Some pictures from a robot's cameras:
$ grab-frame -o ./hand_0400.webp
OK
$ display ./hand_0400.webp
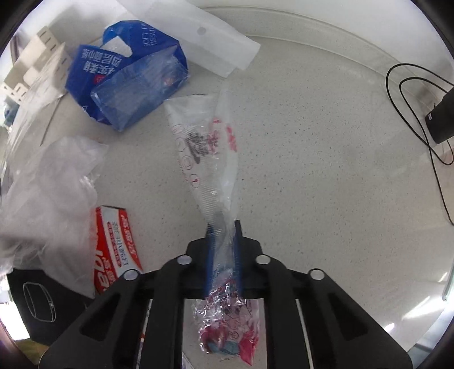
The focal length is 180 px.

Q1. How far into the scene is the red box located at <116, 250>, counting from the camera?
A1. about 12.3 cm

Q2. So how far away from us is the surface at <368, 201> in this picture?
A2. about 15.9 cm

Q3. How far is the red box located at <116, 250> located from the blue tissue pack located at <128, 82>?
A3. about 16.2 cm

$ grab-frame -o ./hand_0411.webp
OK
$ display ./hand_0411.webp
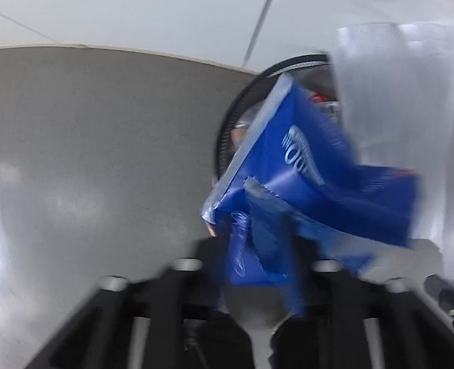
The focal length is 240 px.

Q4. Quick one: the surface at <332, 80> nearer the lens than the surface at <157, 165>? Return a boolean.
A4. true

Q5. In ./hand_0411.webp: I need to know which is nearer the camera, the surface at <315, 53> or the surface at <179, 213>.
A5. the surface at <315, 53>

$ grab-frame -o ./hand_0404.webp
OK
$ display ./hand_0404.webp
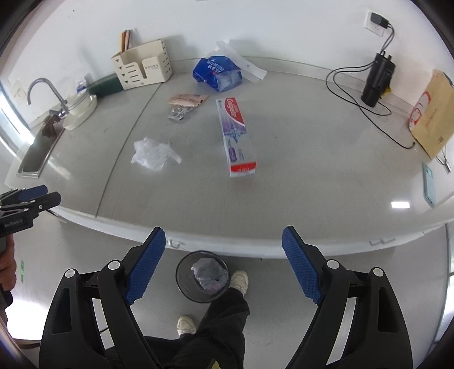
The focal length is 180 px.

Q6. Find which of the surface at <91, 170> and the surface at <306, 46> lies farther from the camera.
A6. the surface at <306, 46>

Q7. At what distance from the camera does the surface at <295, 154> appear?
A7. about 34.3 cm

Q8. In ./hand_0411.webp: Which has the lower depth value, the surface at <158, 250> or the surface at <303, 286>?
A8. the surface at <303, 286>

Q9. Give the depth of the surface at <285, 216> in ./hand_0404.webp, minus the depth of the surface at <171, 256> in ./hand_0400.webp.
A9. 12.7 cm

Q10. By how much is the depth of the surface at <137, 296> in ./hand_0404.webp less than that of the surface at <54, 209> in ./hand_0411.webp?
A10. 46.1 cm

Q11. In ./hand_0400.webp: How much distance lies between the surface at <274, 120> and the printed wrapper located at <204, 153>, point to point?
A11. about 11.9 cm

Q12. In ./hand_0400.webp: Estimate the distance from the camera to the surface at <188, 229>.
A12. about 16.2 cm

